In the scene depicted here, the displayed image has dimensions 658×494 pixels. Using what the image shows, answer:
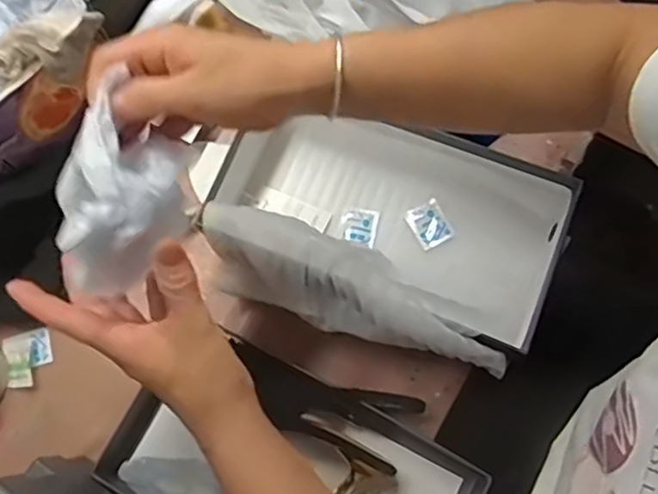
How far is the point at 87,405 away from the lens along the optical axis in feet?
1.989

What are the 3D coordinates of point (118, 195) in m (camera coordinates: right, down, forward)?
(-0.118, -0.029, 0.356)

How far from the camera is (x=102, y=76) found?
0.366 meters

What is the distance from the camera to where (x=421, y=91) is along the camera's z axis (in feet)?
1.308

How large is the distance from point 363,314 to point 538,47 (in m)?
0.248

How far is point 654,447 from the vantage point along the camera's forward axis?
33.4cm

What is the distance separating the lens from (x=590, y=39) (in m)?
0.387

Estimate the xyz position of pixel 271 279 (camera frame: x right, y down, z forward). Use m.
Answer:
(-0.049, 0.027, 0.540)

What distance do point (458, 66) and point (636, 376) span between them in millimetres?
207

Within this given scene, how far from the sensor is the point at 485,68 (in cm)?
39.4

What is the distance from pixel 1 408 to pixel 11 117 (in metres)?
0.269

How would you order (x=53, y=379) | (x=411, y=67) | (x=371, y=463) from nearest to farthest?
(x=411, y=67)
(x=371, y=463)
(x=53, y=379)

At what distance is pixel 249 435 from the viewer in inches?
14.60

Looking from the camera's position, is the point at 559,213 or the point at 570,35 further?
the point at 559,213

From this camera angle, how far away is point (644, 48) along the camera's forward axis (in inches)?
15.14

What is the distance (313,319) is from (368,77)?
233 millimetres

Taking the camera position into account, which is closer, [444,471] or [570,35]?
[570,35]

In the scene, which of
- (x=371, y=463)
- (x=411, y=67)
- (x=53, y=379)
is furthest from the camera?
(x=53, y=379)

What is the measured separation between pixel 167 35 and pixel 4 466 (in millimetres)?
439

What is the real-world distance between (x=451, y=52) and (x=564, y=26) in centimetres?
7.0

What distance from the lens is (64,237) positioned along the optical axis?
0.347 metres

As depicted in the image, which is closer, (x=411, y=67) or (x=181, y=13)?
(x=411, y=67)

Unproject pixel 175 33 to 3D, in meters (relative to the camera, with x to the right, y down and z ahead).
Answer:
(-0.088, -0.123, 0.367)
